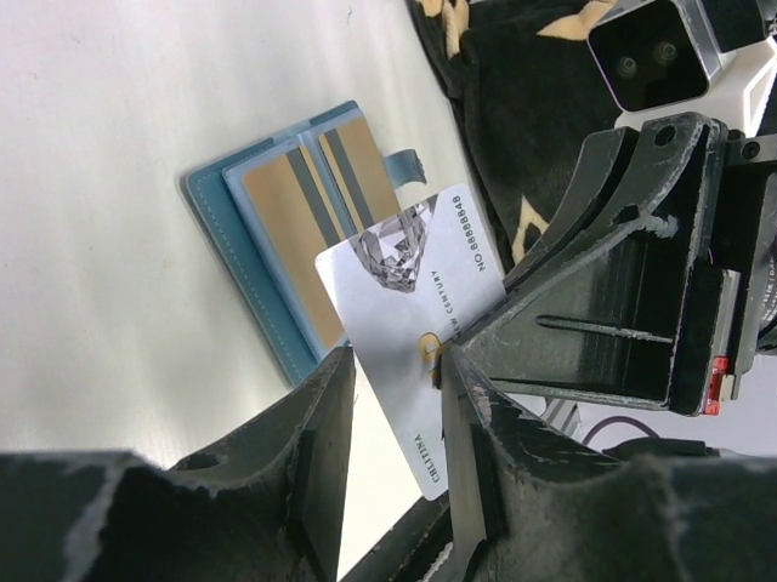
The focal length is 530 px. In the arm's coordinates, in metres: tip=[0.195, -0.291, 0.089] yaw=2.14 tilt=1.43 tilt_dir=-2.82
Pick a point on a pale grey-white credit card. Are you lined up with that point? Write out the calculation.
Pale grey-white credit card: at (412, 278)
Where the gripper would land if lowered straight down: (390, 359)
Gap right in the picture ≈ -0.003 m
Gap up in the picture ≈ 0.022 m
Picture right, in the arm's axes = (cos(yaw), sin(yaw)) = (cos(2.14), sin(2.14)) = (-0.539, 0.842)
Picture up, in the arm's axes = (-sin(yaw), cos(yaw)) = (-0.842, -0.539)
Move = gap right * picture right + gap up * picture up = -0.003 * (-0.539, 0.842) + 0.022 * (-0.842, -0.539) = (-0.017, -0.014) m
Target = tip + move = (0.195, -0.291) + (-0.017, -0.014) = (0.178, -0.305) m
Length of the move = sqrt((-0.017)^2 + (-0.014)^2) = 0.022 m
Lined up (within 0.02 m)? 0.022 >= 0.02, so no
